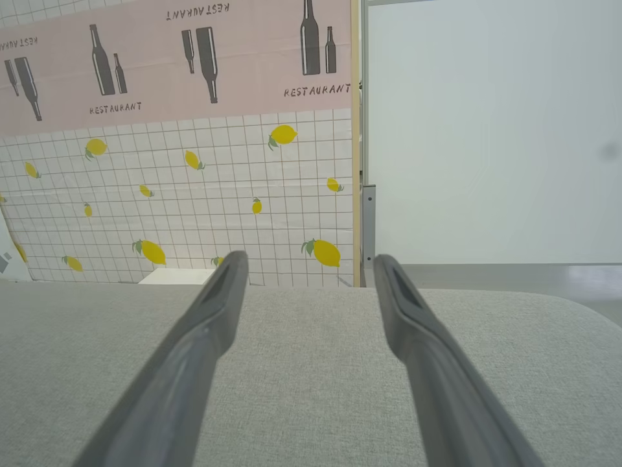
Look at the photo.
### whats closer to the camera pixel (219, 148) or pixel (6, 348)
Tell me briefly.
That's pixel (6, 348).

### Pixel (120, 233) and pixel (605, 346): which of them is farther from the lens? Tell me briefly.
Pixel (120, 233), I'd say.

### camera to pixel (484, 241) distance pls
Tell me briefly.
Its depth is about 42 in.

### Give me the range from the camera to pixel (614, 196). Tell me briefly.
Depth: 38 in.

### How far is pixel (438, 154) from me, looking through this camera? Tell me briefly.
Maybe 39 in.

